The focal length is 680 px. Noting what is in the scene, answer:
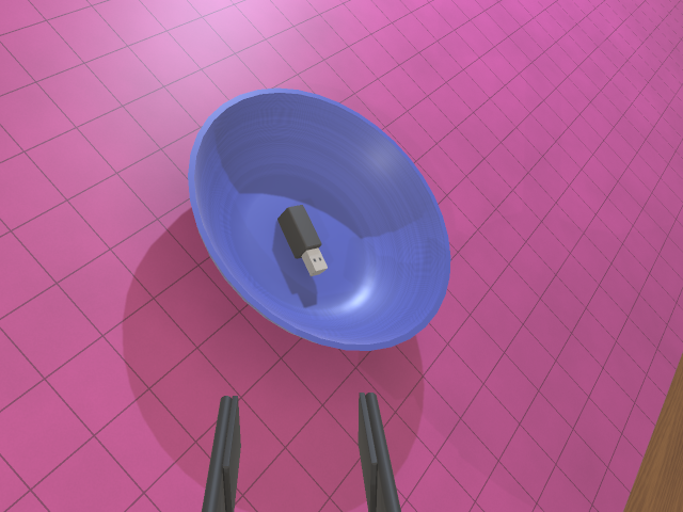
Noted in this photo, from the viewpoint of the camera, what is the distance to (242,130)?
0.35 metres

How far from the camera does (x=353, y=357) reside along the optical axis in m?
0.35

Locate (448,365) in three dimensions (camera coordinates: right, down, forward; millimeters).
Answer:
(59, 60, 378)

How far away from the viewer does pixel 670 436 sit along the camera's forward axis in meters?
1.66

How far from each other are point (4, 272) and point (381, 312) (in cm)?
17.8

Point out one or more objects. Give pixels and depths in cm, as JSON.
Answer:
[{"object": "bowl", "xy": [345, 206], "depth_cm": 38.6}, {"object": "plug", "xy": [302, 238], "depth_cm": 34.3}]

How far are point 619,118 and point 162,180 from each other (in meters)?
0.45

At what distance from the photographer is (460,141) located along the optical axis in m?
0.48

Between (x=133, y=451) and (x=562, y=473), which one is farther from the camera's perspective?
(x=562, y=473)

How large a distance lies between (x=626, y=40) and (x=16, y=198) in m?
0.64

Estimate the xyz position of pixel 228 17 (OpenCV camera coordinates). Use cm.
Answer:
(-6.9, -14.7, 41.6)

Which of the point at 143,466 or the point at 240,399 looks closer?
the point at 143,466

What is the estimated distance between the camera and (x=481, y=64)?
544mm

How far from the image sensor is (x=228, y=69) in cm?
39.5

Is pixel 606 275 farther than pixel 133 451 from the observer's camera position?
Yes

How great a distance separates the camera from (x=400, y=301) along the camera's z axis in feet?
1.16

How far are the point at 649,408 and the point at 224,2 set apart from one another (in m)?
0.38

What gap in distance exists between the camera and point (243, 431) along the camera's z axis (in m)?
0.30
